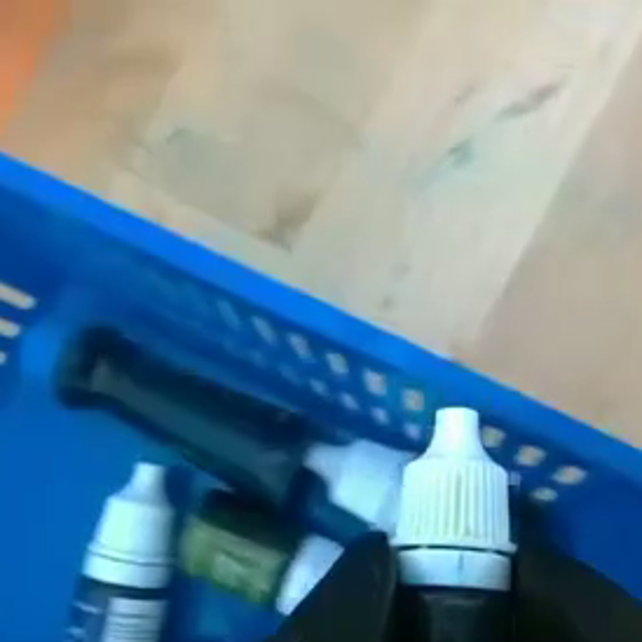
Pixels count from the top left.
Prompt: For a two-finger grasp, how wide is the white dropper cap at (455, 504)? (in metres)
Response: around 0.014 metres

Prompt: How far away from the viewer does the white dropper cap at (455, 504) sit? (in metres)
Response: around 0.096 metres

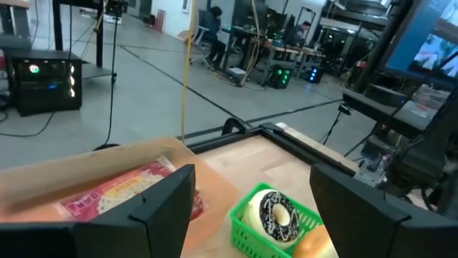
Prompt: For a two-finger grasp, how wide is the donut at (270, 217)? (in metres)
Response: around 0.079 metres

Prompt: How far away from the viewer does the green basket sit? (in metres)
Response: around 0.314 metres

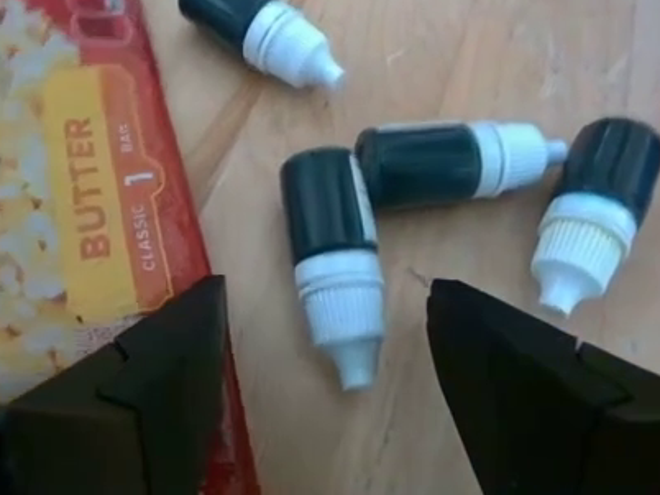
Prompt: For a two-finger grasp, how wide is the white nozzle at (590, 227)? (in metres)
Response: around 0.016 metres

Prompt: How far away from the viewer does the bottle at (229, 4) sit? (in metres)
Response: around 0.127 metres

